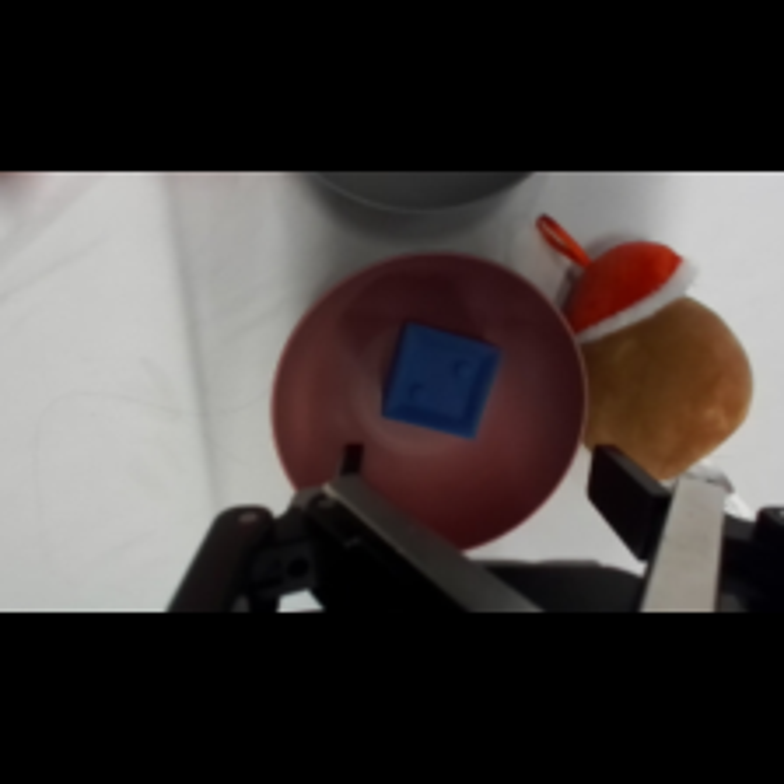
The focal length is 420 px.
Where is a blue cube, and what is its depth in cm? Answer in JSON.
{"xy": [439, 379], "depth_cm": 25.1}
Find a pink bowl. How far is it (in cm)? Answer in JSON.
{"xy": [316, 376], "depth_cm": 25.3}
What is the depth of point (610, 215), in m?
0.263
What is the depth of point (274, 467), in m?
0.293
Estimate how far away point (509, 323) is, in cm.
24.6
